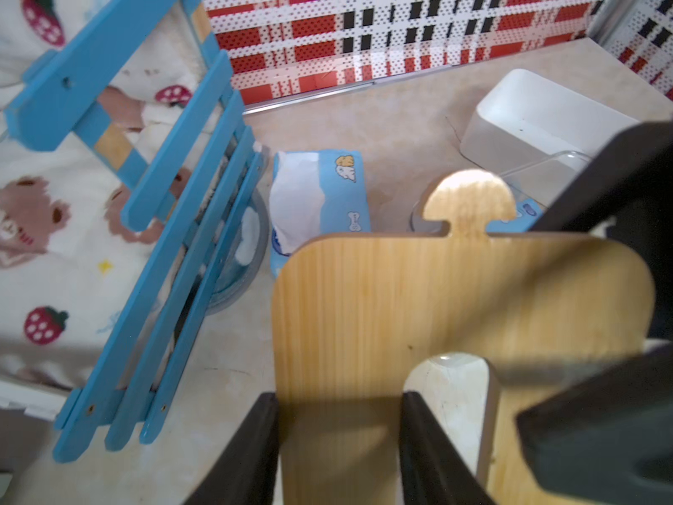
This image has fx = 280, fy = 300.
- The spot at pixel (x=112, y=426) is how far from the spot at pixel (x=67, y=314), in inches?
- 3.5 in.
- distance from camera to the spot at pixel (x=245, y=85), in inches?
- 18.0 in.
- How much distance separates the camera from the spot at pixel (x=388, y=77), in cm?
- 50.1 cm.
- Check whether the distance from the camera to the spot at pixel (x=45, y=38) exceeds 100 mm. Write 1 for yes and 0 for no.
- 1
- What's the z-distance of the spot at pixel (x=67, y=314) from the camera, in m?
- 0.219 m.
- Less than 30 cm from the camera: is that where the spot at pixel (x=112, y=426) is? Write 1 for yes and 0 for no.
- 1
